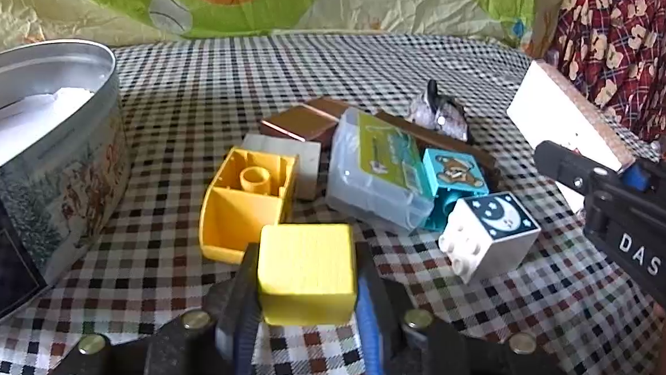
1. If the robot picked up the white cube at column 489, row 234, would it need to carry it left or right to reach the yellow block at column 305, row 270?
left
2. Is the yellow block at column 305, row 270 narrow enough to be grasped by fingers that can open only to 5 cm?
yep
